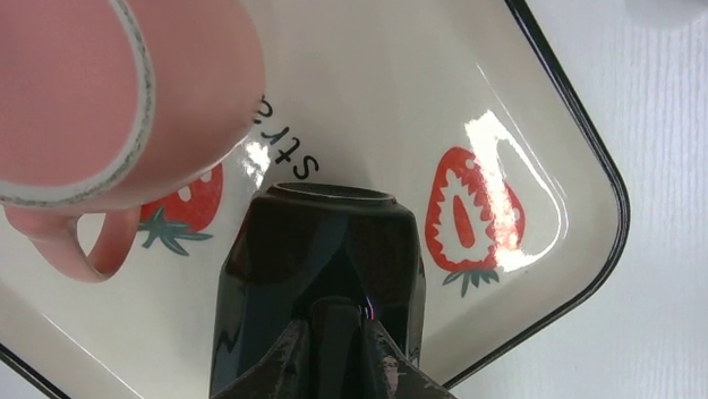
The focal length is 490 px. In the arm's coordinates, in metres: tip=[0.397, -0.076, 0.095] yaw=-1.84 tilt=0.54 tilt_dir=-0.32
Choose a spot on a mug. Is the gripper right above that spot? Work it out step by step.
Mug: pixel (71, 99)
Spot straight below the gripper: (331, 248)
Offset right in the picture ≈ -0.055 m
Offset up in the picture ≈ 0.067 m
Picture right, in the arm's axes = (cos(yaw), sin(yaw)) = (cos(-1.84), sin(-1.84)) = (-0.266, -0.964)
Picture up, in the arm's axes = (-sin(yaw), cos(yaw)) = (0.964, -0.266)
Move = offset right × picture right + offset up × picture up = -0.055 × (-0.266, -0.964) + 0.067 × (0.964, -0.266) = (0.079, 0.035) m
Goal = tip + move = (0.397, -0.076) + (0.079, 0.035) = (0.476, -0.041) m
Distance to move = √(0.079² + 0.035²) = 0.086 m
Lined up (within 0.02 m)? 0.086 ≥ 0.02, so no
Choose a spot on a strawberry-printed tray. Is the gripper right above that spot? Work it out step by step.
Strawberry-printed tray: pixel (423, 108)
Spot straight below the gripper: (331, 248)
Offset right in the picture ≈ 0.038 m
Offset up in the picture ≈ 0.061 m
Picture right, in the arm's axes = (cos(yaw), sin(yaw)) = (cos(-1.84), sin(-1.84)) = (-0.266, -0.964)
Picture up, in the arm's axes = (-sin(yaw), cos(yaw)) = (0.964, -0.266)
Move = offset right × picture right + offset up × picture up = 0.038 × (-0.266, -0.964) + 0.061 × (0.964, -0.266) = (0.049, -0.053) m
Goal = tip + move = (0.397, -0.076) + (0.049, -0.053) = (0.446, -0.129) m
Distance to move = √(0.049² + (-0.053)²) = 0.072 m
Lined up (within 0.02 m)? 0.072 ≥ 0.02, so no
